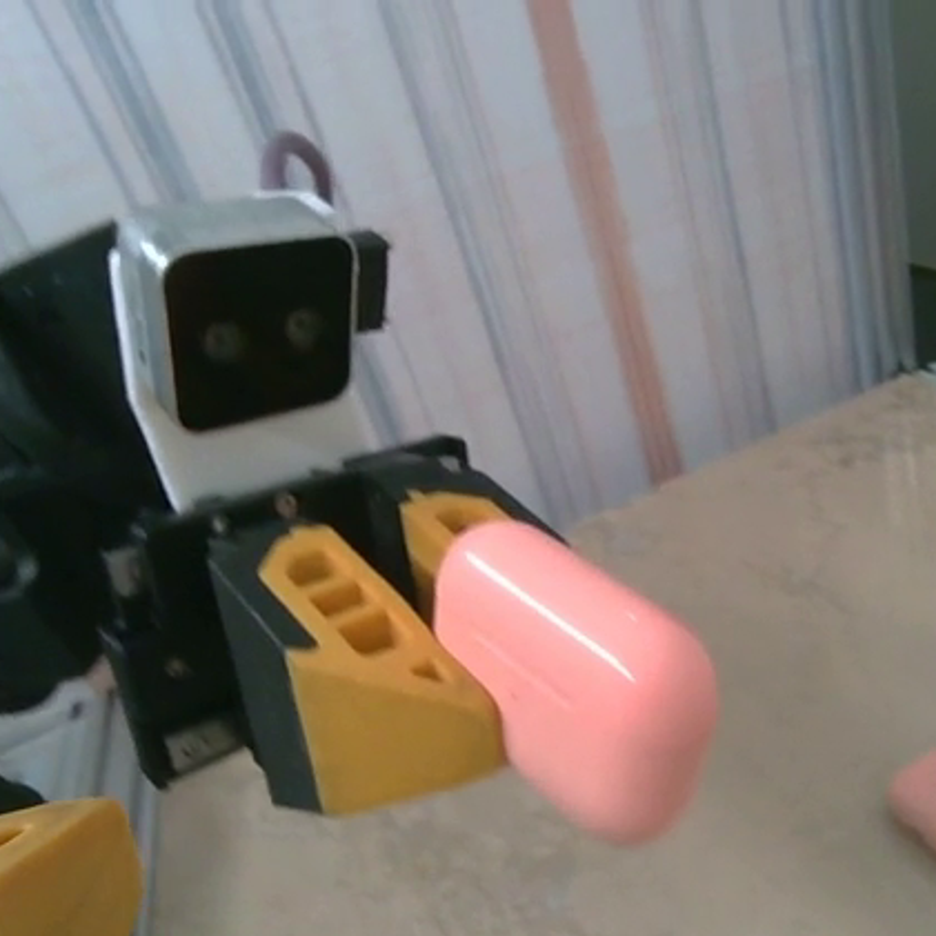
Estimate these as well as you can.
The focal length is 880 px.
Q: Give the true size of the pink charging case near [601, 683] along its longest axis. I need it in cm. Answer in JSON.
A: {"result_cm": 5.6}
